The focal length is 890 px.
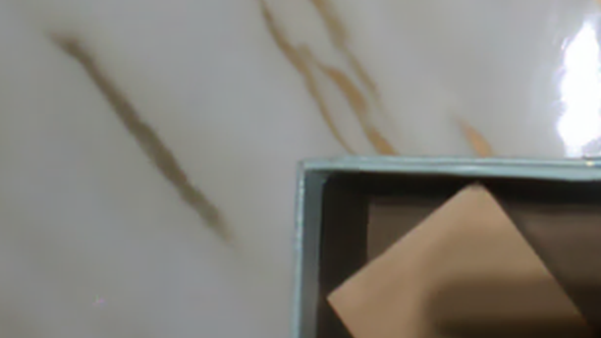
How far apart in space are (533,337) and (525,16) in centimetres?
10.5

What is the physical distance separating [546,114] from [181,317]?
134 millimetres

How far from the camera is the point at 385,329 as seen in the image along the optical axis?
0.738 feet

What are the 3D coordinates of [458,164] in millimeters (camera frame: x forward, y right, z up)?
(209, 38, 1)

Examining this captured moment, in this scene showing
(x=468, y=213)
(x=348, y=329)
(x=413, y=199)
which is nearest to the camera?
(x=468, y=213)

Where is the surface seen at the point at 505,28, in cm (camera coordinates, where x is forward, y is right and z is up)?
(27.0, 6.3, 4.4)

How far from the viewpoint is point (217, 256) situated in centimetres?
29.2

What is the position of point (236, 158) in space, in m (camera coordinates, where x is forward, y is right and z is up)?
(0.291, -0.021, 0.003)

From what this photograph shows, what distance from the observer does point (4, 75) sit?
12.34 inches

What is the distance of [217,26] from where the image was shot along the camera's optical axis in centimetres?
29.4

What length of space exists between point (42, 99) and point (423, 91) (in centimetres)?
12.9

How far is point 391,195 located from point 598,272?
66 mm

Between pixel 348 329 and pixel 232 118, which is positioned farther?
pixel 232 118

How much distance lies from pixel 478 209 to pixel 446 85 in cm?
6.6

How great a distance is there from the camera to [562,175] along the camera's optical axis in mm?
197

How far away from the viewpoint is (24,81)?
311 mm

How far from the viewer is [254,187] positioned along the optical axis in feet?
0.95

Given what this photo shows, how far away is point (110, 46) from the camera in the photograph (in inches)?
11.96

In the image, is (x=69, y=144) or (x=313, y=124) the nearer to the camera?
(x=313, y=124)

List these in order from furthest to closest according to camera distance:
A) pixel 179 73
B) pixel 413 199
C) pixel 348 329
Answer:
pixel 179 73 → pixel 413 199 → pixel 348 329

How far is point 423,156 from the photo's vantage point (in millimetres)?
276

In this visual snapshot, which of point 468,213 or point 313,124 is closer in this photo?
point 468,213

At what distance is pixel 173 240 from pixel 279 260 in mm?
36
